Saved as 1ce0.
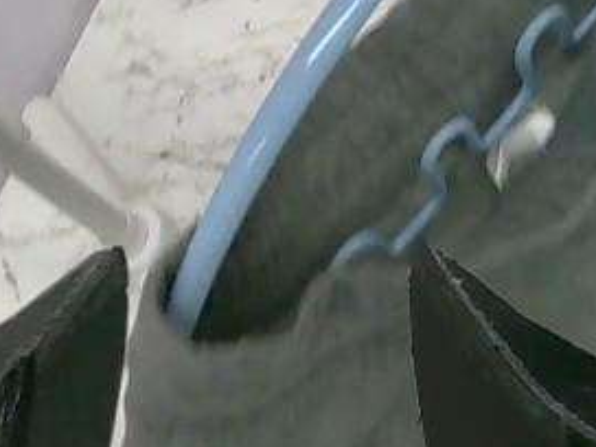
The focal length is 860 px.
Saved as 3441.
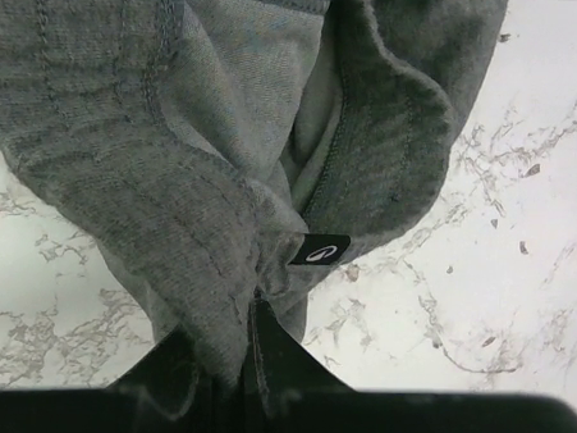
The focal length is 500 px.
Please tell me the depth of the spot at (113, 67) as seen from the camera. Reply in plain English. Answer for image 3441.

About 112 mm.

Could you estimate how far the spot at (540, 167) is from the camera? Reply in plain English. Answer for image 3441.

Looks like 373 mm.

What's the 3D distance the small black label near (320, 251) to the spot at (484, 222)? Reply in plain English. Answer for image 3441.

Close to 216 mm.

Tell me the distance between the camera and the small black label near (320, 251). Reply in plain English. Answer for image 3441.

176 mm or so.

